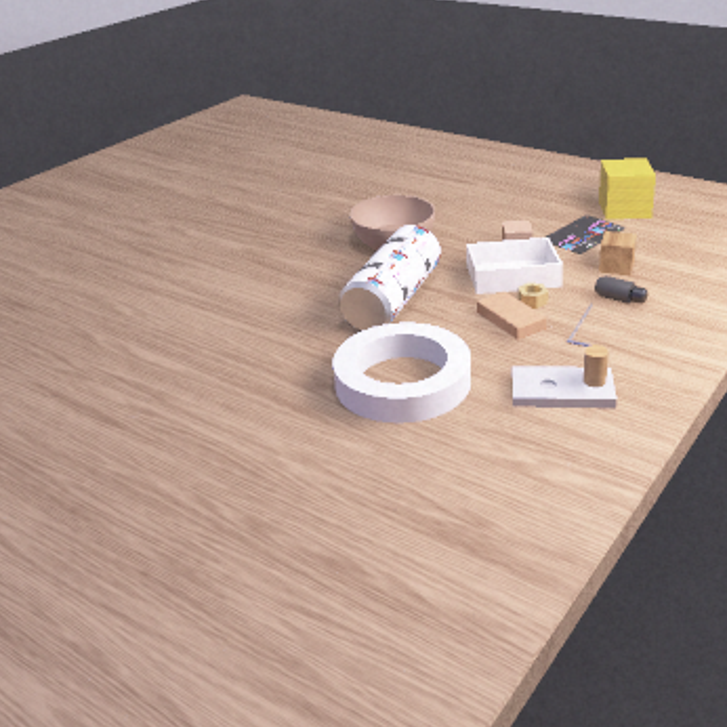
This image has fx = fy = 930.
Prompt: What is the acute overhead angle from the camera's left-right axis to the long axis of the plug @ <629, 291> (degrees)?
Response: 36

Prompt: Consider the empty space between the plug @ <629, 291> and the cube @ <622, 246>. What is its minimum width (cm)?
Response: 3.7

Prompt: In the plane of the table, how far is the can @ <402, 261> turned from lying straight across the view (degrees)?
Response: 66

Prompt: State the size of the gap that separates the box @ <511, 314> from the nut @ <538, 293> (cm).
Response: 0.8

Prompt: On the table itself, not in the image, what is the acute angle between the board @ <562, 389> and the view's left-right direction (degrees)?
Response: 7

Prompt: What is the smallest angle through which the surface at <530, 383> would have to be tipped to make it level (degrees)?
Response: 1

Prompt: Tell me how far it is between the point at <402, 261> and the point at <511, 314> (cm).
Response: 11.3

